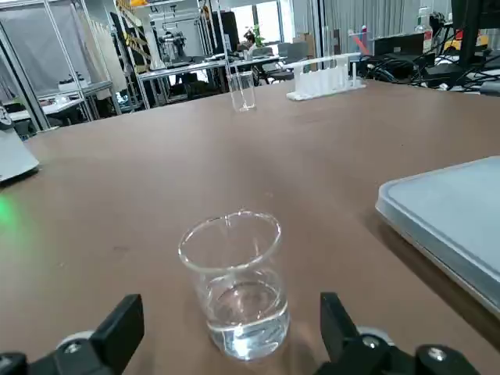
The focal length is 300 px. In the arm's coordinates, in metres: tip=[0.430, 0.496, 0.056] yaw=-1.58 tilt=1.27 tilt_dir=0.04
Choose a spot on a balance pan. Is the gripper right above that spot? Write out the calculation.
Balance pan: at (461, 226)
Where the gripper would land: (245, 342)
Error right in the picture: about 0.147 m
Error up in the picture: about 0.051 m
Picture right, in the arm's axes = (cos(yaw), sin(yaw)) = (cos(-1.58), sin(-1.58)) = (-0.009, -1.000)
Picture up, in the arm's axes = (-sin(yaw), cos(yaw)) = (1.000, -0.009)
Move = error right * picture right + error up * picture up = 0.147 * (-0.009, -1.000) + 0.051 * (1.000, -0.009) = (0.050, -0.147) m
Goal = tip + move = (0.430, 0.496) + (0.050, -0.147) = (0.480, 0.349) m
Distance to move = sqrt(0.050^2 + (-0.147)^2) = 0.155 m
Lined up (within 0.02 m)? 0.155 >= 0.02, so no
